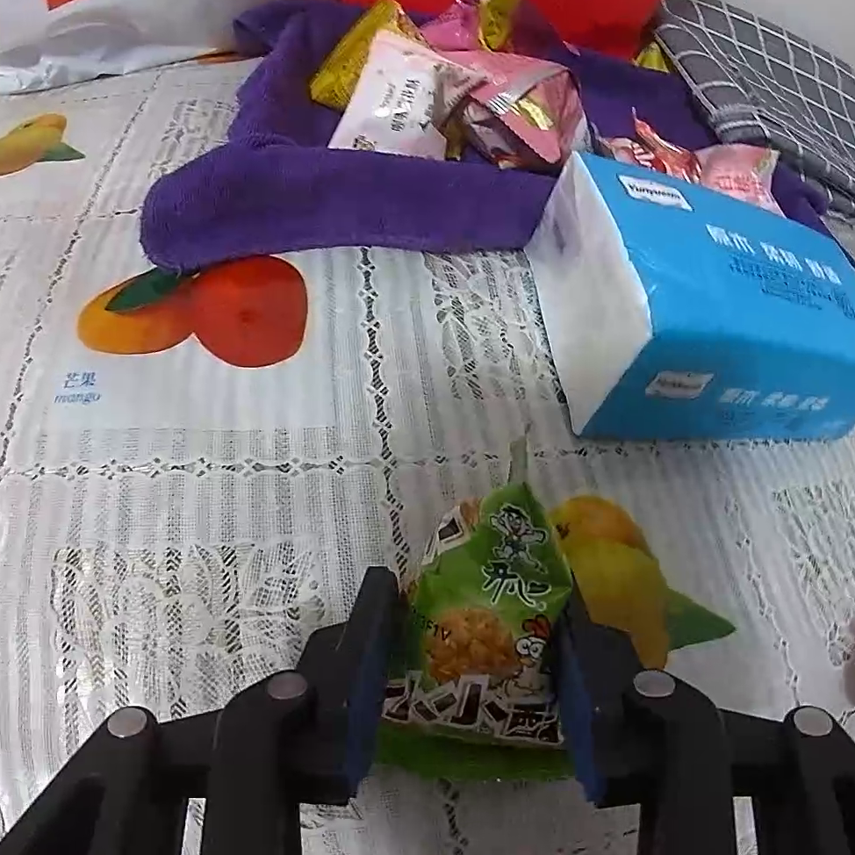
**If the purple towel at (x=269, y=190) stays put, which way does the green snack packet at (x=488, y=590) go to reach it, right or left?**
Left

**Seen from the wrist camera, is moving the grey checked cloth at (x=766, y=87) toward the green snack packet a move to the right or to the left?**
Left

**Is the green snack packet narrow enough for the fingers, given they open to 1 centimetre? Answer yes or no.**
No

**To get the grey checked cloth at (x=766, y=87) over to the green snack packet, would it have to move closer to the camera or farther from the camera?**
Closer

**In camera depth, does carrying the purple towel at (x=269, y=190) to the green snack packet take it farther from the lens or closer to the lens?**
Closer

